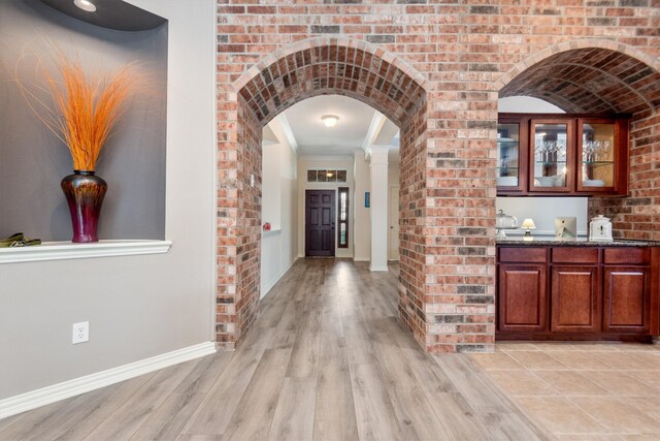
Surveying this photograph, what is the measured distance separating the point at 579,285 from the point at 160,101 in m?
3.47

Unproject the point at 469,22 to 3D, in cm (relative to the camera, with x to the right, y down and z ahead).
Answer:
(103, -145, 227)

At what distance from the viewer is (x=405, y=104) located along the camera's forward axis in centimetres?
264

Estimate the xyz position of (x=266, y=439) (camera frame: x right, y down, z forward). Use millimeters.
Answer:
(-282, 971, 1374)

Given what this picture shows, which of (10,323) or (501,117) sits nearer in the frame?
(10,323)

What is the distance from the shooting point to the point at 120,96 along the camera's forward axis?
2059 mm

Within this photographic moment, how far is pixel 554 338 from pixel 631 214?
1351mm

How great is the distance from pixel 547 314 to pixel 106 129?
3485 mm

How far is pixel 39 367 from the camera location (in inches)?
64.8

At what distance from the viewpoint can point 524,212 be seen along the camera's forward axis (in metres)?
5.50

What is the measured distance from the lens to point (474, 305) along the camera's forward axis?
90.0 inches

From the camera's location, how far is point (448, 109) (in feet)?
7.52

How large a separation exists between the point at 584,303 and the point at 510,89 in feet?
6.25

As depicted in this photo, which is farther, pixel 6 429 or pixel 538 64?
pixel 538 64

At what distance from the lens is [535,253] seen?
2.47 meters

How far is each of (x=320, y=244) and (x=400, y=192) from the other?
559 cm

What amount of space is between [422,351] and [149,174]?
2.35 m

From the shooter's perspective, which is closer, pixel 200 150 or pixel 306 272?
pixel 200 150

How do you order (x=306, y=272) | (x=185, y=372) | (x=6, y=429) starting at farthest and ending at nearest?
(x=306, y=272) → (x=185, y=372) → (x=6, y=429)

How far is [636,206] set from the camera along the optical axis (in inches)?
106

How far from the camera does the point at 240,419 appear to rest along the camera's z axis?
1.51m

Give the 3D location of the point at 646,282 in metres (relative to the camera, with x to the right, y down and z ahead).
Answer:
(2.51, 0.49, 2.46)

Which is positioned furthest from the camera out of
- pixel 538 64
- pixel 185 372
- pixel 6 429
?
pixel 538 64
